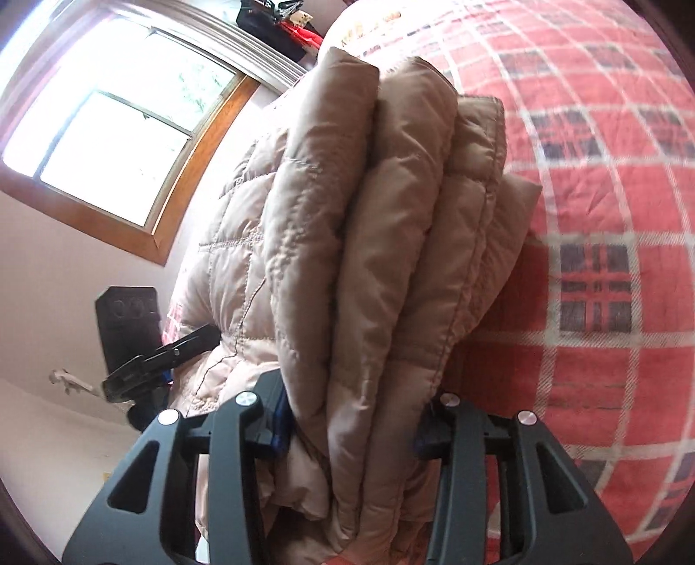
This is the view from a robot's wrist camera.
**From this vantage point, how far off is the point at (191, 82) in cm? Format: JSON**
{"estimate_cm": 125.6}

**What distance separates the point at (481, 452) from the point at (235, 108) in cm? Format: JSON**
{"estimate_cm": 203.0}

**How far off is the point at (235, 108) from whoever took this picture in cm? Format: JSON**
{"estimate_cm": 141.1}

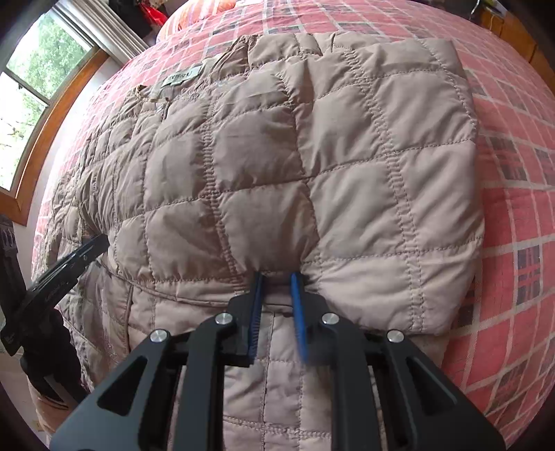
**From this vantage point, how far off is the point at (400, 243) in cm? Format: JSON**
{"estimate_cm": 8.9}

**What distance separates the point at (131, 304) from the point at (245, 239) in cm? Format: JSON**
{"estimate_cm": 13.2}

**How far off is the point at (245, 239) from whoever took this picture in cm? Format: JSON**
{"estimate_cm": 12.6}

